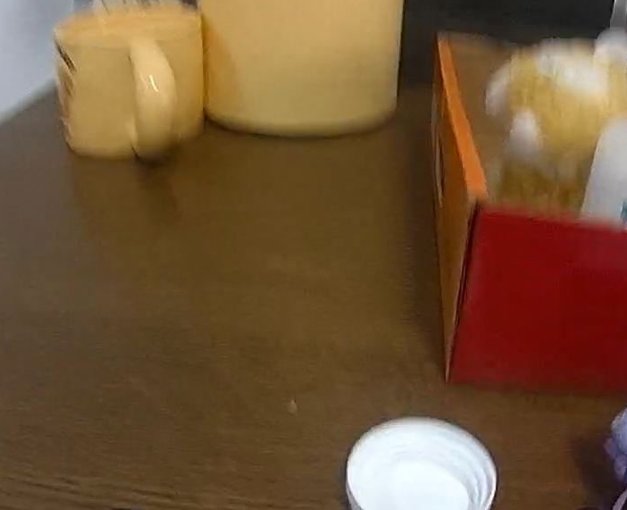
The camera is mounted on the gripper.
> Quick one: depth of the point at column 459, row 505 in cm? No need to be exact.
about 16 cm
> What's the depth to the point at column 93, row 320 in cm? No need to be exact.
about 26 cm
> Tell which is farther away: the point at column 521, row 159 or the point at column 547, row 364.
the point at column 521, row 159
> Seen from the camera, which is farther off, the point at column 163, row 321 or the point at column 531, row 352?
the point at column 163, row 321
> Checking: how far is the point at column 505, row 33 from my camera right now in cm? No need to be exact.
about 51 cm
